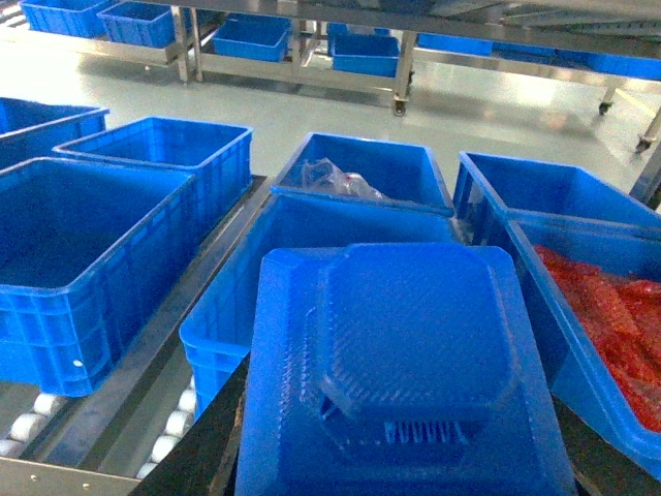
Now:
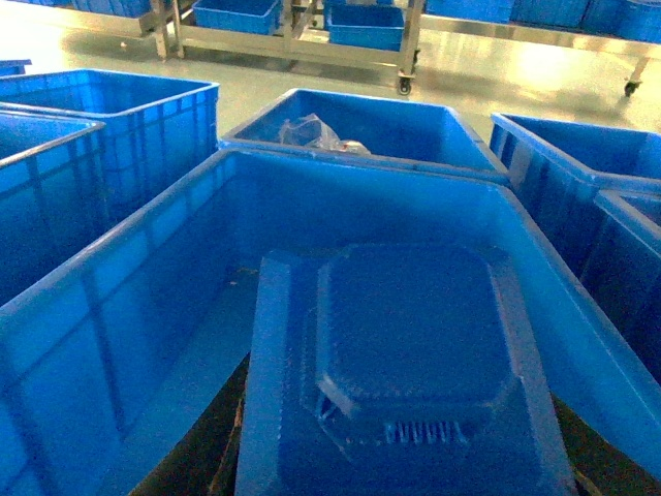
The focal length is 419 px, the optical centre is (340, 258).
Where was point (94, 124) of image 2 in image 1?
[190, 176]
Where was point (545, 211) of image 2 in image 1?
[485, 230]
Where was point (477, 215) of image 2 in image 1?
[433, 236]
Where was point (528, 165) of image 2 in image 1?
[478, 197]
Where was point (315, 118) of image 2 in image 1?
[327, 160]
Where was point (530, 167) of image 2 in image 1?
[478, 199]
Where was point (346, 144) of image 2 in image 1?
[349, 176]
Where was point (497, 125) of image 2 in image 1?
[462, 163]
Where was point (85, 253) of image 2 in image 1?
[231, 261]
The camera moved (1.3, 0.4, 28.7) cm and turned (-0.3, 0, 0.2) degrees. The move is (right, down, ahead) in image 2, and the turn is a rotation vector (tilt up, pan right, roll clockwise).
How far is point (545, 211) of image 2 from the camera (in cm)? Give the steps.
Same point in image 1: (485, 230)
Lens distortion: small
With the camera's turn undone = (485, 230) rotated by (0.3, 0, -0.2) degrees = (485, 227)
Shift in x = 485 - 545 = -60 px
Pixels from centre = 485 - 340 = 145 px
Depth = (focal length * move right - pixels from centre * move ahead) / shift = (419 * 1.3 - 145 * 28.7) / (-60) = (544.7 - 4161.5) / (-60) = -3616.8 / (-60) = 60.3 cm
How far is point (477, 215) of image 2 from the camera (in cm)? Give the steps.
Same point in image 1: (433, 236)
Lens distortion: small
With the camera's turn undone = (433, 236) rotated by (0.3, 0, -0.2) degrees = (433, 233)
Shift in x = 433 - 477 = -44 px
Pixels from centre = 433 - 340 = 93 px
Depth = (focal length * move right - pixels from centre * move ahead) / shift = (419 * 1.3 - 93 * 28.7) / (-44) = (544.7 - 2669.1) / (-44) = -2124.4 / (-44) = 48.3 cm
